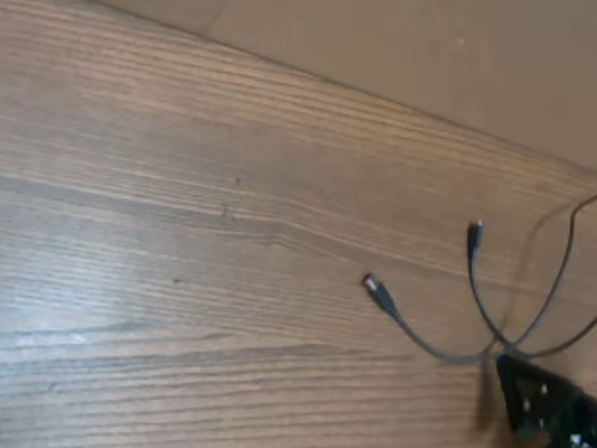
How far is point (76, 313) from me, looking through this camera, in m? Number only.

0.445

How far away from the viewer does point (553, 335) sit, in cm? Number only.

70.7

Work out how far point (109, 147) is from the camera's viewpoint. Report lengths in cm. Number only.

48.9

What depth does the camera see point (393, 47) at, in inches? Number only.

22.5

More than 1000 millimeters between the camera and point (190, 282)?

no

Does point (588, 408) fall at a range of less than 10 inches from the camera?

no

